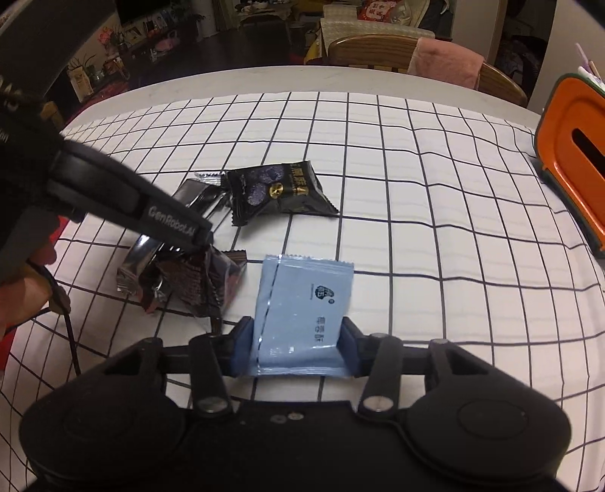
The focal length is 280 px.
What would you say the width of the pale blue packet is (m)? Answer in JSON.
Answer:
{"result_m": 0.045}
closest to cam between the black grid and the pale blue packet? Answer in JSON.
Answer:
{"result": "pale blue packet"}
